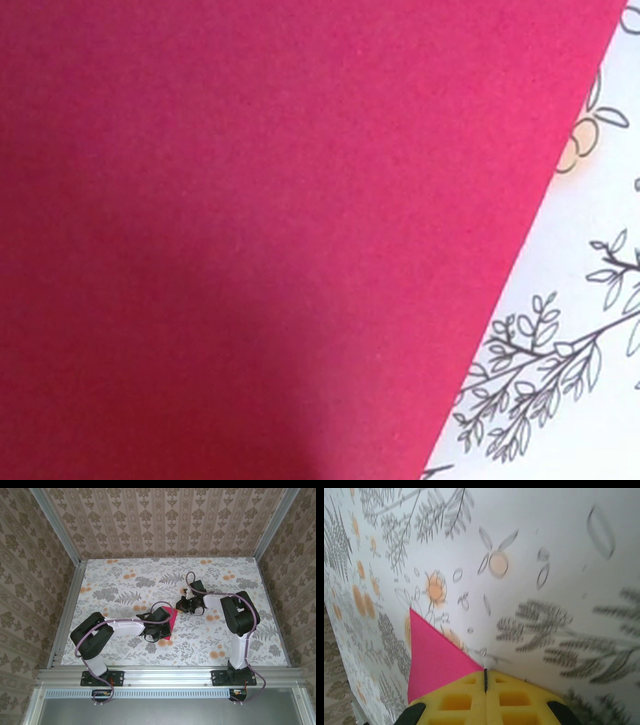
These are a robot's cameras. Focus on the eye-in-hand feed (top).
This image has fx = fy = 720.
Q: Give me the direct distance from the paper at pixel [109, 209] to the surface at [525, 143]. (Unit: centimeters)
A: roughly 5.2 cm
Q: Camera-to-surface at [85, 120] range? (Unit: centimeters)
A: roughly 6.4 cm
Q: Camera distance of the paper at pixel [109, 209]? (Unit: centimeters)
A: roughly 6.7 cm
Q: If you measured from the camera, would the surface at [525, 143] or the surface at [81, 324] be closer?
A: the surface at [81, 324]
Q: distance camera the surface at [272, 165]
(Unit: centimeters)
A: roughly 7.4 cm
Q: depth of the surface at [607, 370]
(Unit: centimeters)
A: roughly 11.1 cm
Q: If I'm looking through this camera, how far away is the surface at [159, 85]? (Unit: centimeters)
A: roughly 6.7 cm
